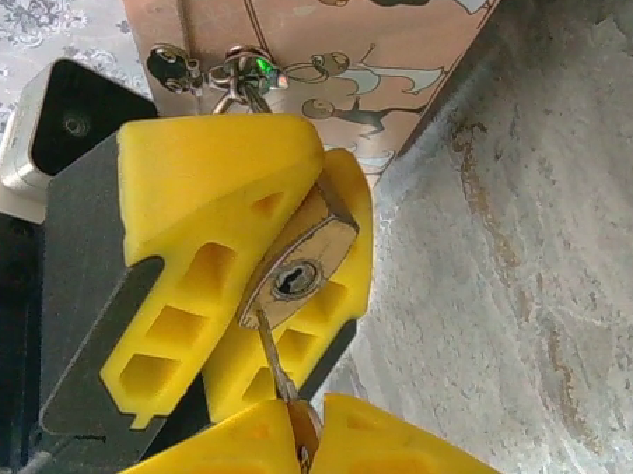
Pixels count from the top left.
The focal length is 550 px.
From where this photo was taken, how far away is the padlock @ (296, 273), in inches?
About 4.1 in.
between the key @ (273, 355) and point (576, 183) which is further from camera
Looks like point (576, 183).
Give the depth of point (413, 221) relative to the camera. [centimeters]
Looks like 23.3 cm.
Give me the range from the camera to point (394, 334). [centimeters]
Estimated at 24.2 cm.
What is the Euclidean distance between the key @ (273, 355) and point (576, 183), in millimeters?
Roughly 95 mm.
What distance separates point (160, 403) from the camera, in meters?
That's 0.107 m.
